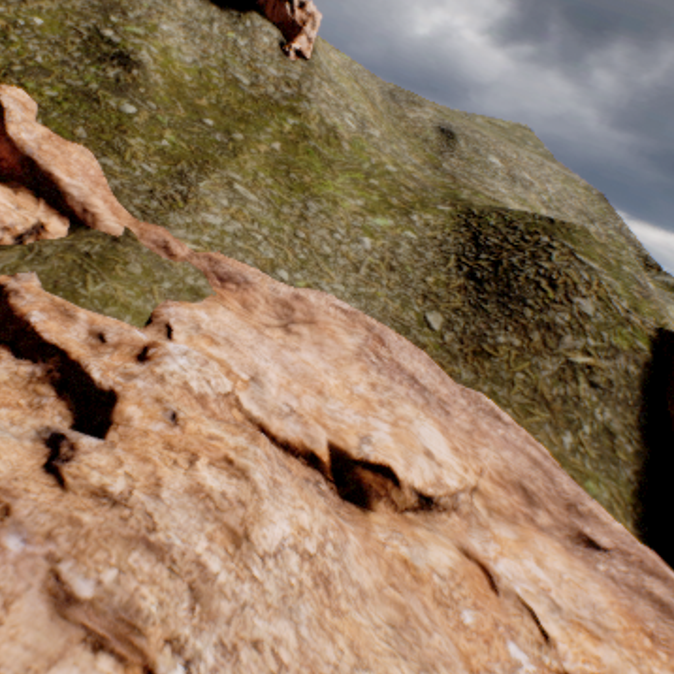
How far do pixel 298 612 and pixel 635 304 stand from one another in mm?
36771

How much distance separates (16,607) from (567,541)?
21.3 metres

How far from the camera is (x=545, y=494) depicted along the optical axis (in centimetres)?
2890

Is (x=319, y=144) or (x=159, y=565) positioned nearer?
(x=159, y=565)

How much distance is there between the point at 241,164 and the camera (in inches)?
1675

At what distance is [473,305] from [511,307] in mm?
2387

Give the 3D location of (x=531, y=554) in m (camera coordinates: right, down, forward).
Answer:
(7.24, 7.98, 25.64)

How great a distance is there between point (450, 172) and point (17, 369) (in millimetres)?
53807

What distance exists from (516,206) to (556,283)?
24.4m

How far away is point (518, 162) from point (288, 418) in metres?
63.7

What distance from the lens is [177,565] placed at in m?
15.0

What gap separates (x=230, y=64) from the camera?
5465 cm

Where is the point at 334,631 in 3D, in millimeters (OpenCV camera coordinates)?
(-189, 7385, 17033)

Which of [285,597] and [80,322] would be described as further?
[80,322]

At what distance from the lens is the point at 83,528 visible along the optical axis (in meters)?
14.7

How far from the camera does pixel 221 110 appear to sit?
4806cm

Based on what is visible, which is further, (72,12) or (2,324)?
(72,12)

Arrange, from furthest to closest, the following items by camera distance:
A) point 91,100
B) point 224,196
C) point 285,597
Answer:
point 91,100 → point 224,196 → point 285,597

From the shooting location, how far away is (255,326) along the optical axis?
30.4 m

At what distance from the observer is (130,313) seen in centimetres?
2747

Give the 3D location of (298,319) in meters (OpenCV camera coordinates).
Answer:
(-2.13, -1.11, 32.42)

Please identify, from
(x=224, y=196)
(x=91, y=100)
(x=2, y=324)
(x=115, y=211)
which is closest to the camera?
(x=2, y=324)

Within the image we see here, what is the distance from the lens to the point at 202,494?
55.9 feet
